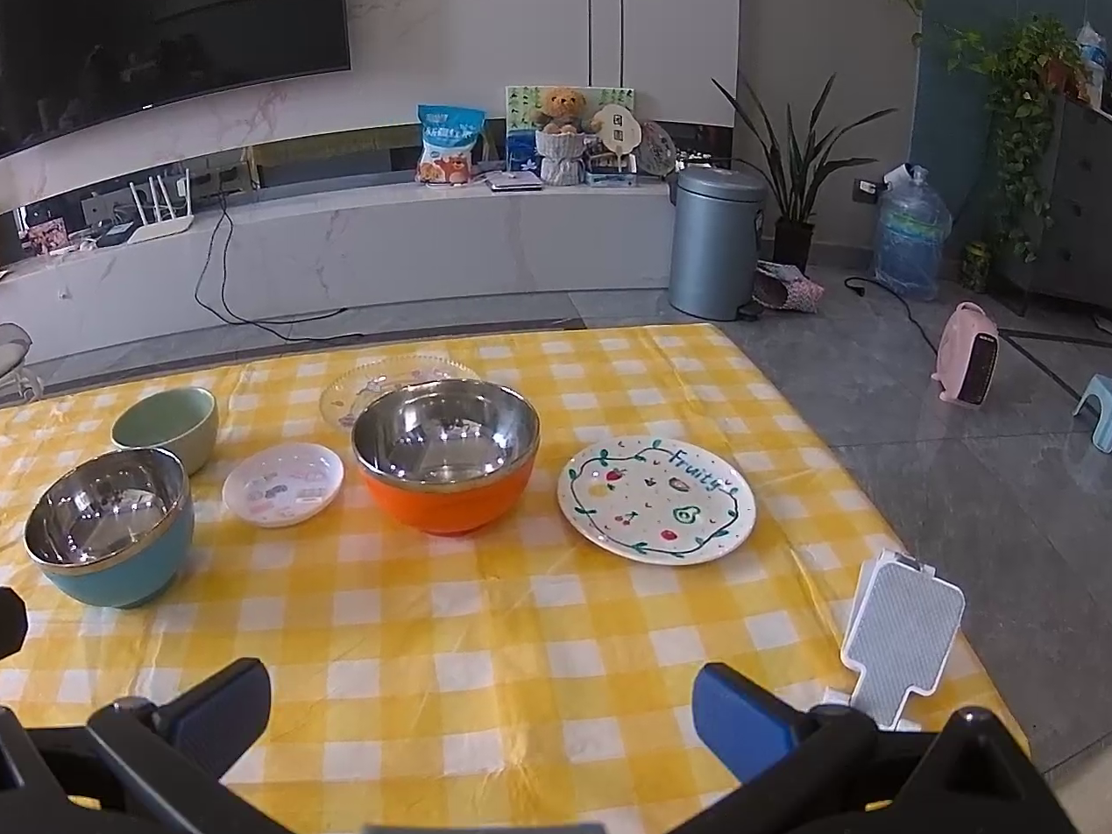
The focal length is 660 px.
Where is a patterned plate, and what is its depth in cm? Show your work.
Position in the image: (652, 499)
Endpoints: (558, 486), (754, 515)
Size in pixels = √((754 − 558)² + (515 − 486)²) = 198 px
Real size ≈ 14.5 cm
Depth = focal length × real size / size in pixels = 660 × 14.5 / 198 = 48.3 cm
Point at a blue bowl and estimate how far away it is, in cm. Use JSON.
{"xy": [107, 534], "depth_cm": 41.0}
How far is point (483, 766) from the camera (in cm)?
31.9
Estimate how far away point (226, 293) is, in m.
1.690
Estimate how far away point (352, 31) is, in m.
1.464
